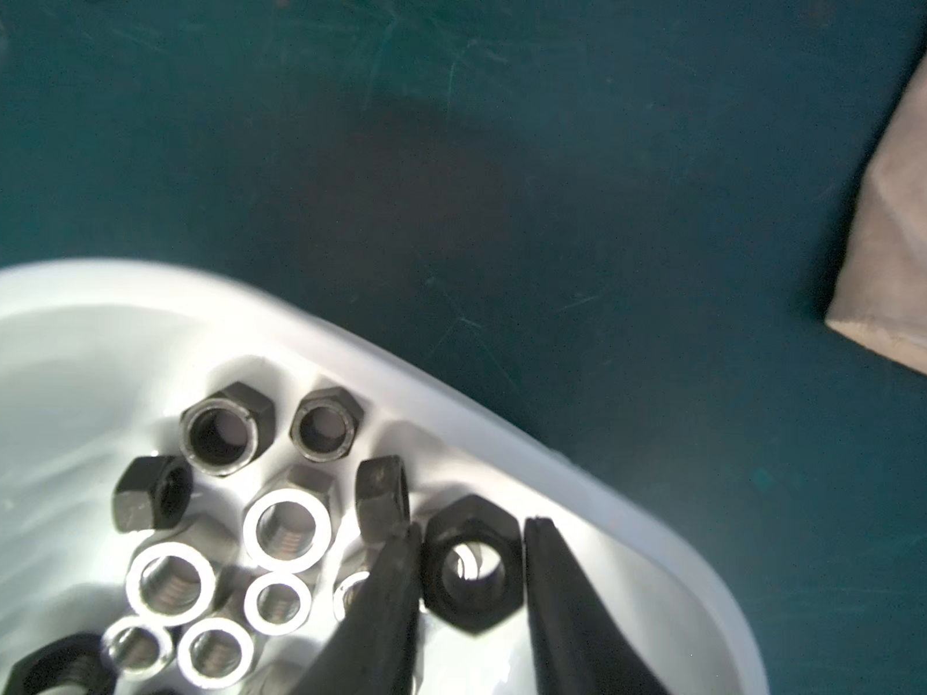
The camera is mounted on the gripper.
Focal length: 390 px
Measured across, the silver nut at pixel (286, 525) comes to 2.4 cm.
